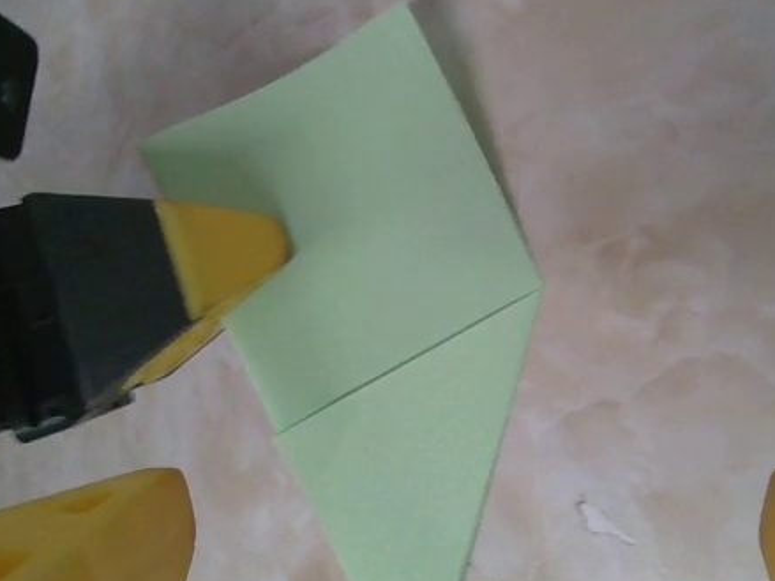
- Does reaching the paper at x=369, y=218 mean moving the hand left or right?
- Left.
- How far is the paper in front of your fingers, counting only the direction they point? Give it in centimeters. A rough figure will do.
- 13 centimetres.
